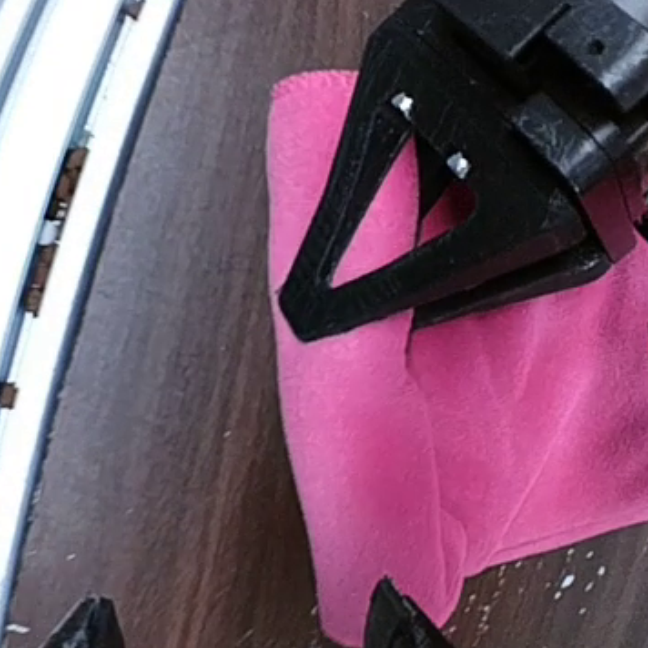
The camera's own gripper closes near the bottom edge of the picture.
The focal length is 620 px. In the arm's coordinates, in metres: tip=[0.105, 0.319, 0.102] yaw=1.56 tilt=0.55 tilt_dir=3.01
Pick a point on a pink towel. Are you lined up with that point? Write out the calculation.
Pink towel: at (465, 446)
Going straight down, the gripper lands at: (224, 519)
Error right in the image ≈ 0.067 m
Error up in the image ≈ 0.022 m
Image right, in the arm's axes = (cos(yaw), sin(yaw)) = (cos(1.56), sin(1.56)) = (0.011, 1.000)
Image up, in the arm's axes = (-sin(yaw), cos(yaw)) = (-1.000, 0.011)
Move = error right · image right + error up · image up = 0.067 · (0.011, 1.000) + 0.022 · (-1.000, 0.011) = (-0.021, 0.067) m
Target = tip + move = (0.105, 0.319) + (-0.021, 0.067) = (0.084, 0.386) m
Length of the move = √((-0.021)² + 0.067²) = 0.070 m
Lined up (within 0.02 m)? 0.070 ≥ 0.02, so no
